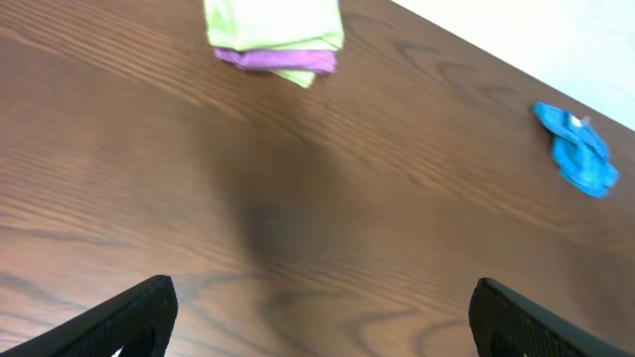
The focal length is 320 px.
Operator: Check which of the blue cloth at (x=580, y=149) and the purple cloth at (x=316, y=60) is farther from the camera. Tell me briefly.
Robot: The blue cloth sits farther back.
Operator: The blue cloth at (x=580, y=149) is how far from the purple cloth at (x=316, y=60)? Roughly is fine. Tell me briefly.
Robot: 54 cm
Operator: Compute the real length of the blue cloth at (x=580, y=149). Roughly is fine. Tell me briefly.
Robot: I make the blue cloth at (x=580, y=149) about 20 cm.
